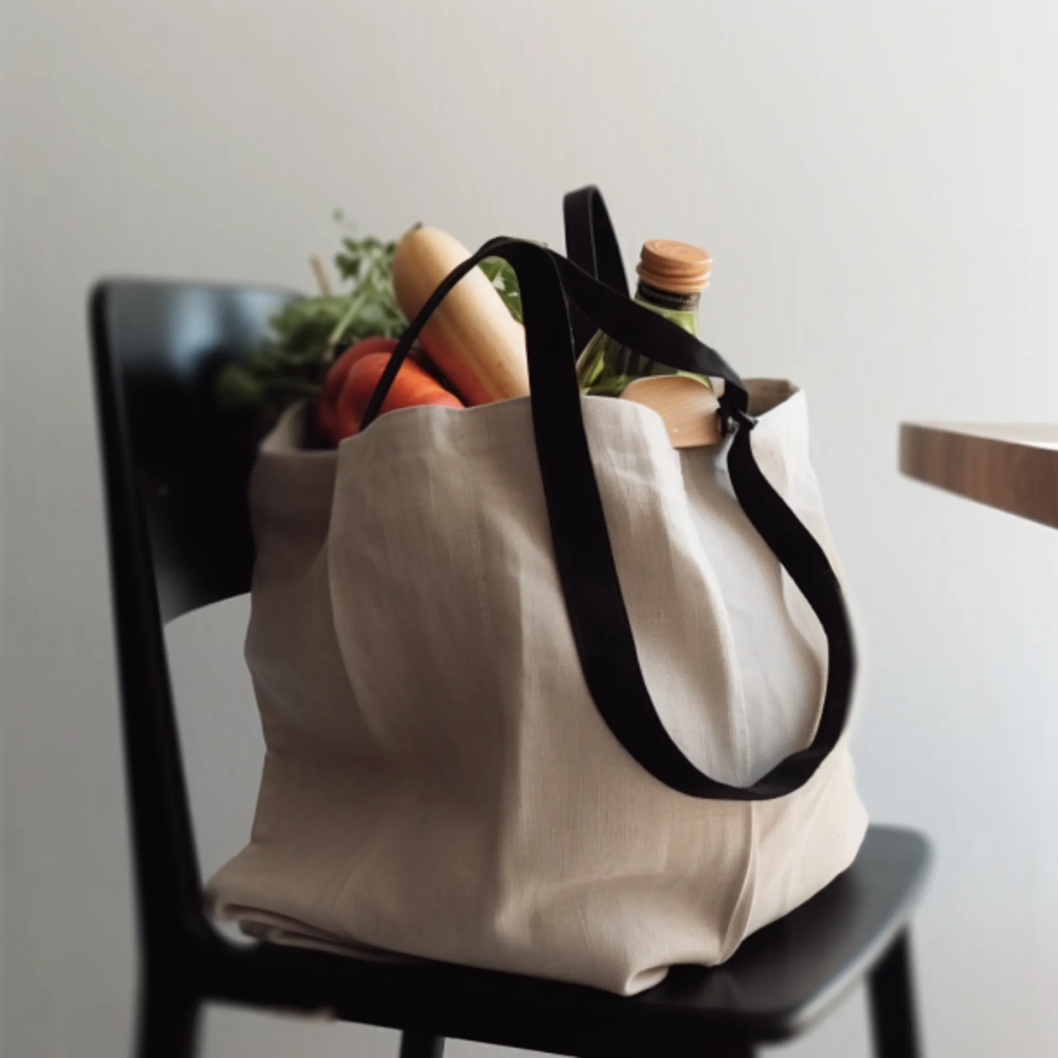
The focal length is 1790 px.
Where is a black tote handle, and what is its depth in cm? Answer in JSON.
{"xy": [589, 517], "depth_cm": 95.0}
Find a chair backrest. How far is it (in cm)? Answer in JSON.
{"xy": [169, 533], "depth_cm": 105.6}
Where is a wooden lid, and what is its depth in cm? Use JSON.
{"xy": [674, 266], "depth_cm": 101.9}
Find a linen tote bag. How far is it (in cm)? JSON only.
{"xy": [545, 669], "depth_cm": 94.4}
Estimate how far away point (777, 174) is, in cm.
147.6
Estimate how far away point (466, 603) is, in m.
0.962
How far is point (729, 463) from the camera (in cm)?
102.9
